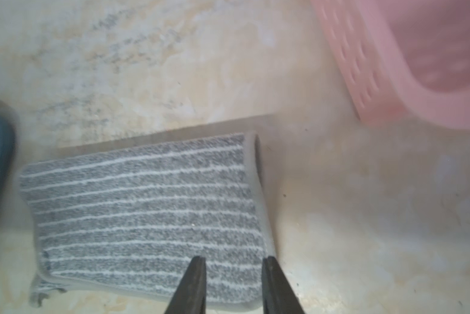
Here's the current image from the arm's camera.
lateral and vertical gripper move to the pink basket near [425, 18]: right by 11.4 centimetres, then up by 9.4 centimetres
